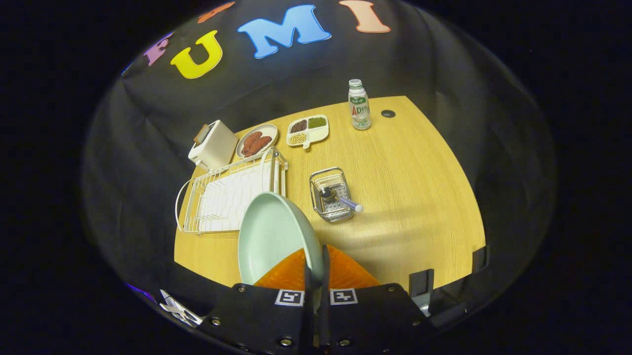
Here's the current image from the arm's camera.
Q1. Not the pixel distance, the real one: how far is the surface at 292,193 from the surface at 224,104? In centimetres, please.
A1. Close to 65.3 cm.

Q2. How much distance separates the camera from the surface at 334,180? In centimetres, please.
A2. Estimated at 41.0 cm.

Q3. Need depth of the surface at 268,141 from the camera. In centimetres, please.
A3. It's roughly 59.2 cm from the lens.

